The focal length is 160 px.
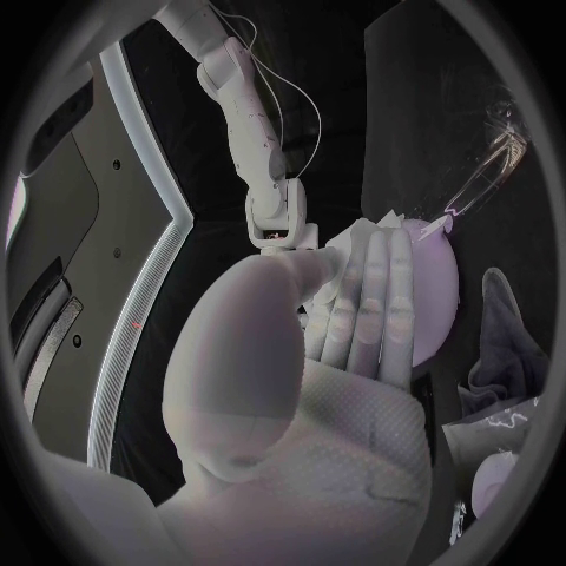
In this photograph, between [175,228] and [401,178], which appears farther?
[175,228]

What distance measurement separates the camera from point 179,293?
1036 millimetres

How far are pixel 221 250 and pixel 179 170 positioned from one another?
0.746 metres

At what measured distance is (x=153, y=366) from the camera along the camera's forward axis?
82.1cm

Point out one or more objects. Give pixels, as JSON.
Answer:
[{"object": "mask", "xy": [344, 247]}, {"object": "balloon", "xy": [430, 296]}]

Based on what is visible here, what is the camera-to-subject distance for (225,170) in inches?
42.17

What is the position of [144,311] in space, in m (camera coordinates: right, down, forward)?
(-1.132, 0.179, 0.971)

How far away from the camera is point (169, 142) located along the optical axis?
0.908 metres

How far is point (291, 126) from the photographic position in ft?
2.822

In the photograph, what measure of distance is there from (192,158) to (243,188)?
47.9 cm

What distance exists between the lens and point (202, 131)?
2.836 ft

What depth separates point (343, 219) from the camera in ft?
3.191

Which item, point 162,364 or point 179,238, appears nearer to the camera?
point 162,364

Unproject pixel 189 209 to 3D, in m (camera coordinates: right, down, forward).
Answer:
(-0.941, -0.575, 1.318)

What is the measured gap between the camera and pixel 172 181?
3.608ft

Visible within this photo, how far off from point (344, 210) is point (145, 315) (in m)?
1.637

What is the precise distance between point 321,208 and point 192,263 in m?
1.025
